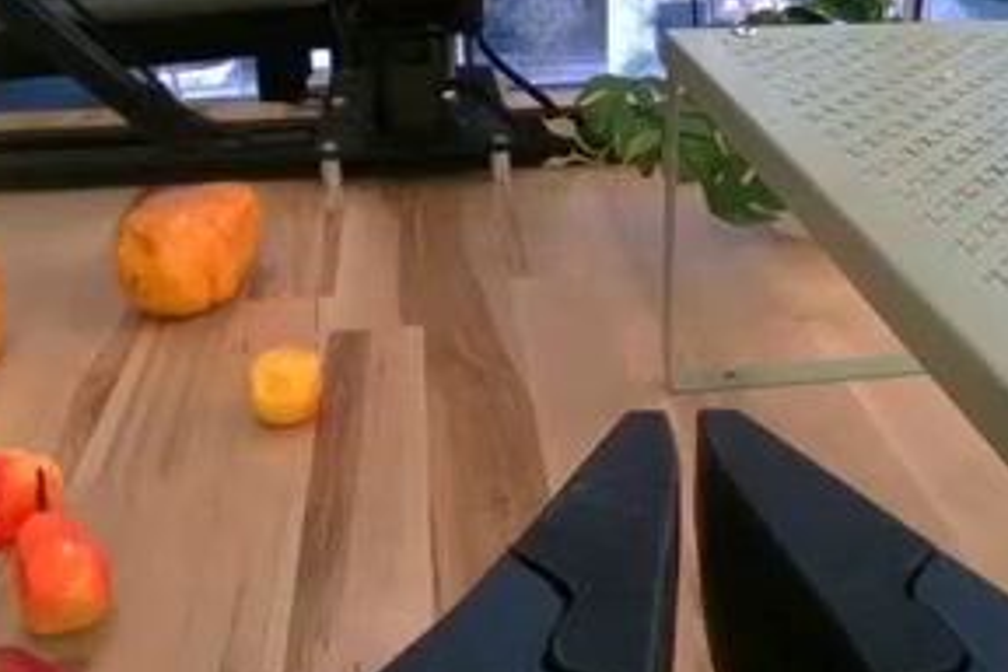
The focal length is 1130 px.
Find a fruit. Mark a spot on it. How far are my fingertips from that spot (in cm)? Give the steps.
Where the fingertips would meet: at (700, 450), depth: about 10.9 cm
Fruit: at (190, 232), depth: about 53.4 cm
Forward = object depth - fingertip depth = 53.4 - 10.9 = 42.5 cm
Right of the fingertips: about -20.0 cm
Down from the fingertips: about -3.0 cm
Total distance = sqrt(forward^2 + right^2 + down^2) = sqrt(42.5^2 + (-20.0)^2 + (-3.0)^2) = 47.1 cm
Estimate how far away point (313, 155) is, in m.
0.728
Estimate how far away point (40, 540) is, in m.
0.340
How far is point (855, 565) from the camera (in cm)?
7.2
